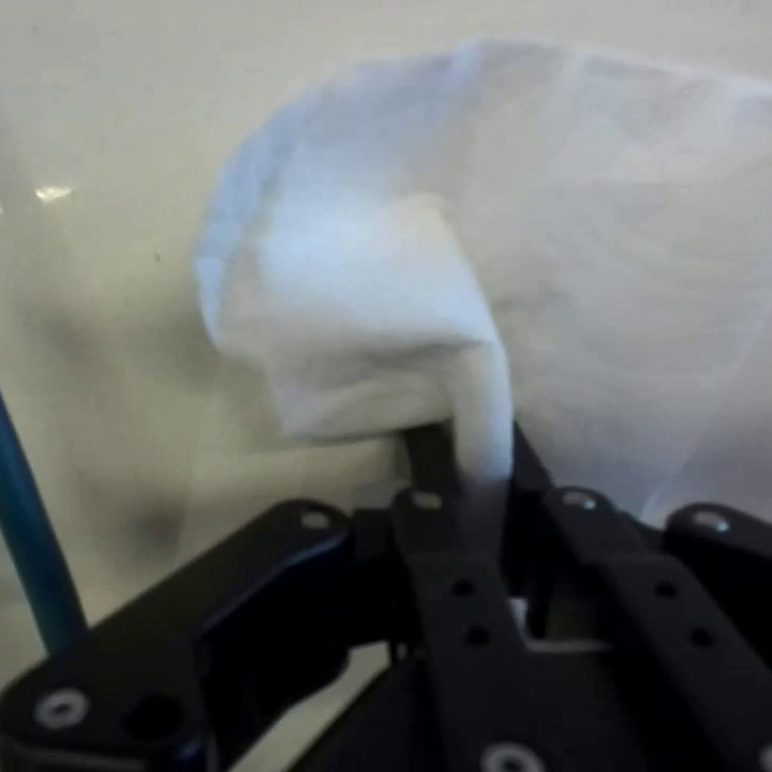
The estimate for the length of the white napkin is 11.5 cm.
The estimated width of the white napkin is 7.9 cm.
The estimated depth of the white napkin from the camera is 15.3 cm.
